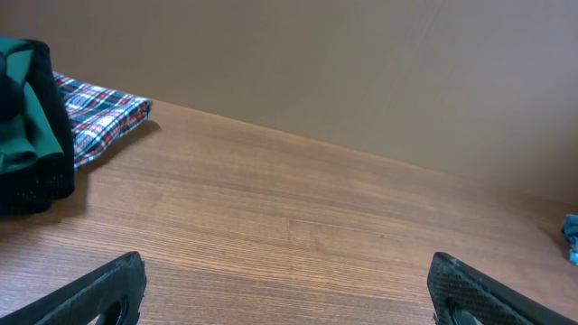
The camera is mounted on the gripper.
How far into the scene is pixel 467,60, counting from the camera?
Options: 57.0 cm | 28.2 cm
57.0 cm
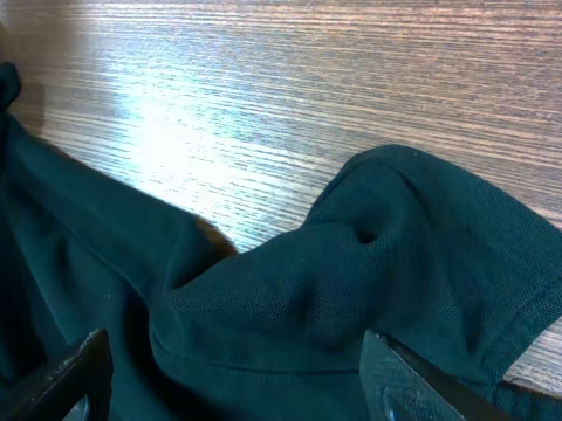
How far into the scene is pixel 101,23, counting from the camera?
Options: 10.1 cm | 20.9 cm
20.9 cm
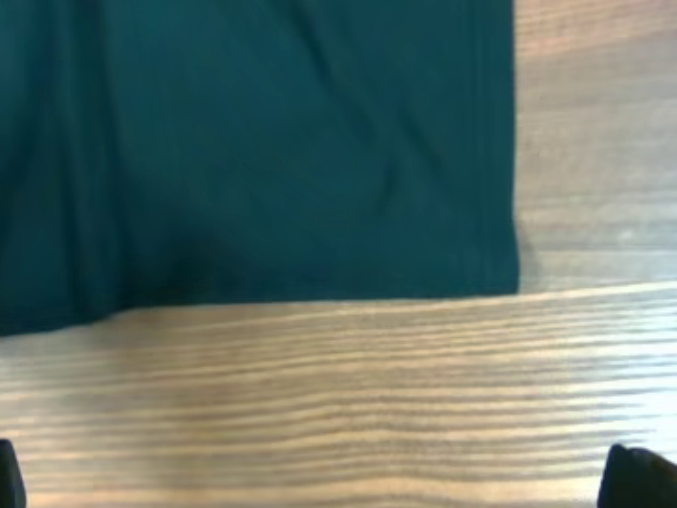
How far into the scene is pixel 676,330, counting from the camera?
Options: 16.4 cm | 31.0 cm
31.0 cm
